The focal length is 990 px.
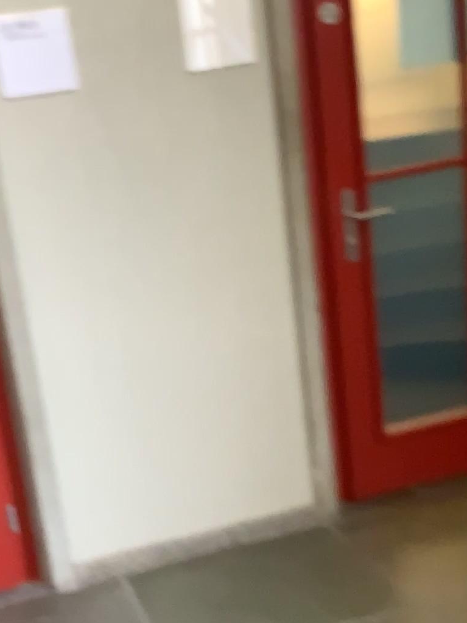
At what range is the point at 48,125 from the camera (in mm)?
2826

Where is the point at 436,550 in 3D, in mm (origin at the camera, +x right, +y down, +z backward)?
(632, 742, -3081)

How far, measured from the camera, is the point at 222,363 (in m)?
3.14

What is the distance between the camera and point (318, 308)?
3264mm

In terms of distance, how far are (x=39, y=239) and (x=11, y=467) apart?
0.73 metres

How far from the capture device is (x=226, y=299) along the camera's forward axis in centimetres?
311

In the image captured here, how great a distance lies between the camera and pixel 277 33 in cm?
301

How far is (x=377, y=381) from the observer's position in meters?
3.40

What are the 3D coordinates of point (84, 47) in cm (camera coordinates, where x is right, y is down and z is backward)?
(-42, -74, -283)

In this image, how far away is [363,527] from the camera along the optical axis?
3.29 meters

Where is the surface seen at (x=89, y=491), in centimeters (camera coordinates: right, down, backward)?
(-45, 56, -306)

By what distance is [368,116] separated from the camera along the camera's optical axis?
10.6 ft

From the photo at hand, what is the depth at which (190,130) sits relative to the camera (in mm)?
2978
